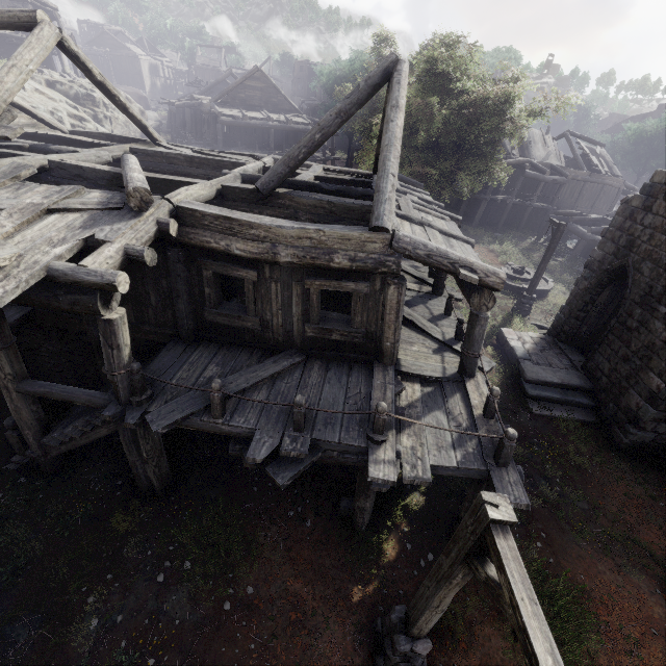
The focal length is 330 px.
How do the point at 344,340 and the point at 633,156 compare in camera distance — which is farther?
the point at 633,156

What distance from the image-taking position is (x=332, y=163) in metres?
34.1

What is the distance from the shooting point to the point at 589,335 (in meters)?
13.7

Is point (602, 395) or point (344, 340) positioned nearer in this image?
point (344, 340)

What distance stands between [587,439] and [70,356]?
15.6 m

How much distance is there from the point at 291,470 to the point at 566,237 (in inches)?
1275

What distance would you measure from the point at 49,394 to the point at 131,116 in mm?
10742

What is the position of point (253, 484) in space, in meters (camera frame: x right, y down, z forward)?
(-1.96, 3.73, 8.21)

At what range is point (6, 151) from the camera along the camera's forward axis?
8.87 metres

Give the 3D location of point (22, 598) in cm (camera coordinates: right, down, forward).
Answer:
(-547, 468, 587)

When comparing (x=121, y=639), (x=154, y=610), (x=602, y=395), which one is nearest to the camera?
(x=121, y=639)

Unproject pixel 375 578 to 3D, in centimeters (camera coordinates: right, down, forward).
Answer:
(88, 513, 698)

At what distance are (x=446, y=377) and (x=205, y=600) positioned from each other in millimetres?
6727

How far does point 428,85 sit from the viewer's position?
19438mm

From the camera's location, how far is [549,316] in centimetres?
1797

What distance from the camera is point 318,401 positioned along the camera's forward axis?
271 inches

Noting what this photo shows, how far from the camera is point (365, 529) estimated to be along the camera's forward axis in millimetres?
7375

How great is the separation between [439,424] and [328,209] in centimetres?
590

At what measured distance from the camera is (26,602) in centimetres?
584

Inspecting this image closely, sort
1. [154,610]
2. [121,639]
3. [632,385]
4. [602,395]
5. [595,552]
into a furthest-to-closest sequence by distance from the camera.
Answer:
1. [602,395]
2. [632,385]
3. [595,552]
4. [154,610]
5. [121,639]

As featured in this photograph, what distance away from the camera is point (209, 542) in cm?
678

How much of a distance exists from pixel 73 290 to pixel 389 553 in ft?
26.2

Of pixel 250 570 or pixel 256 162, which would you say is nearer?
pixel 250 570
